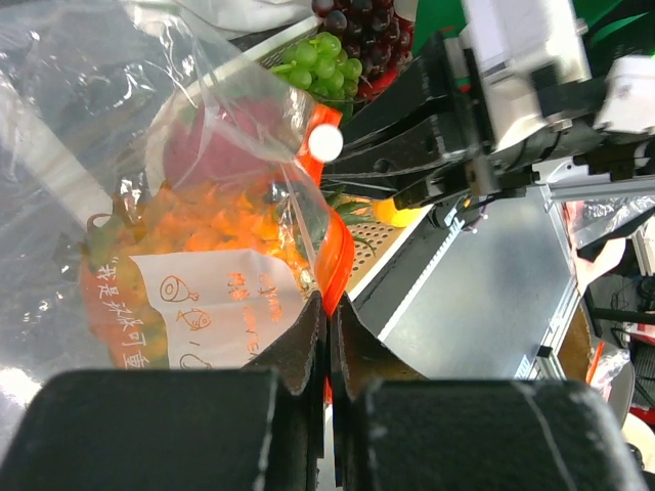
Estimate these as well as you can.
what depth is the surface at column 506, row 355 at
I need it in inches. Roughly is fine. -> It's 30 inches away.
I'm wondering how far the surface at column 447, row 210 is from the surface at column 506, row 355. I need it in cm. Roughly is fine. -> It comes to 33 centimeters.
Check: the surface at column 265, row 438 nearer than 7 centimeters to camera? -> yes
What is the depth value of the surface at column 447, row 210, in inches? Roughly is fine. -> Somewhere near 25 inches.
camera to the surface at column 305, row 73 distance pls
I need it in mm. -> It's 337 millimeters away.
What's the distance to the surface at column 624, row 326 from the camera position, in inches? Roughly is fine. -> Roughly 150 inches from the viewpoint.
